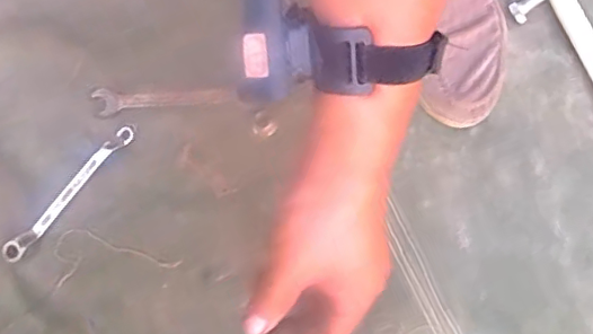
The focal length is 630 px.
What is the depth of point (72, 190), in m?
0.520
